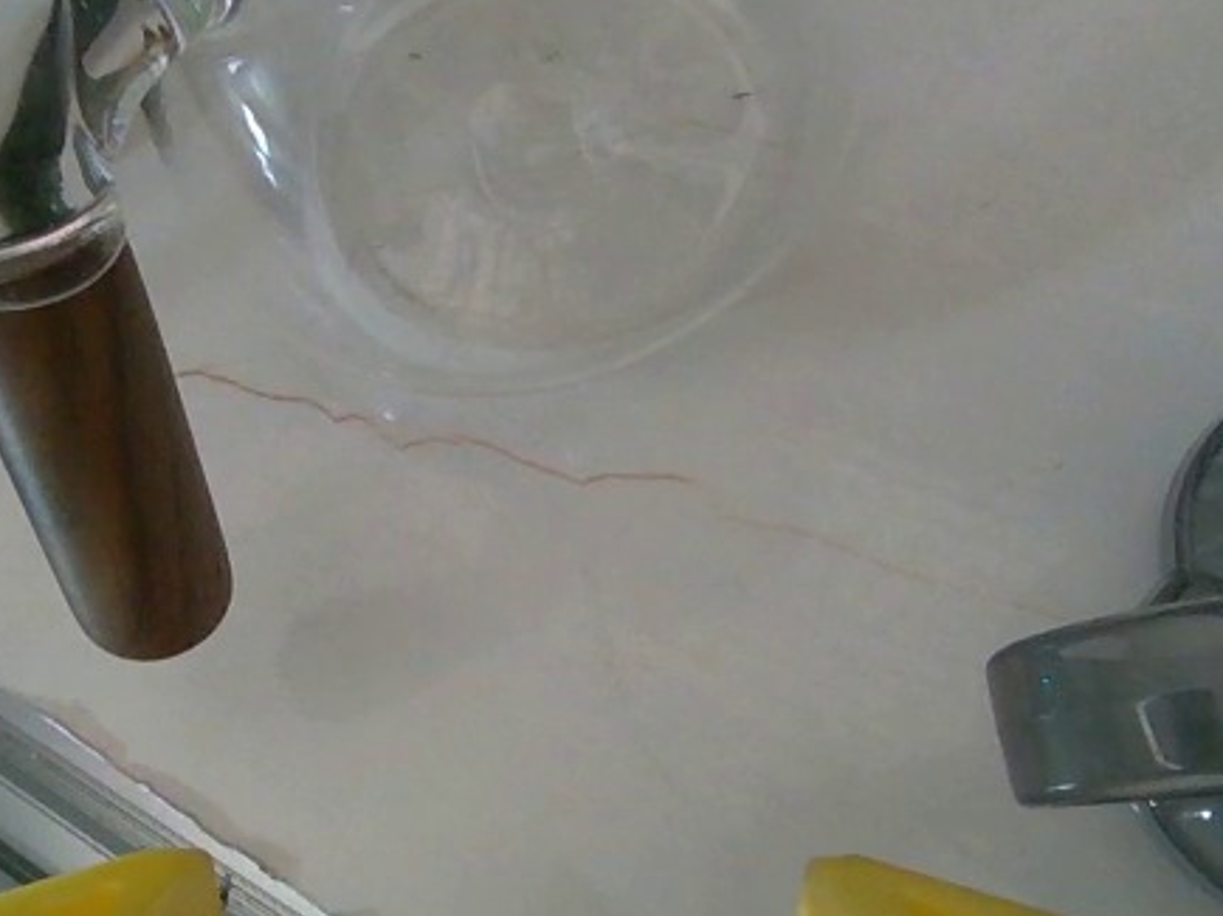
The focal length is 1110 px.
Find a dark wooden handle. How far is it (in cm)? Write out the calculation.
Pixel: (69, 376)
Opposite edges: (18, 487), (186, 429)
Size in the image = sqrt((186 - 18)^2 + (487 - 429)^2) = 178 px
Physical size ≈ 1.9 cm
Depth = focal length * physical size / size in the image = 1110 * 1.9 / 178 = 11.8 cm
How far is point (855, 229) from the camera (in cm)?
17.7
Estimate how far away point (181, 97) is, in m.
0.223
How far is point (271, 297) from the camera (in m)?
0.203
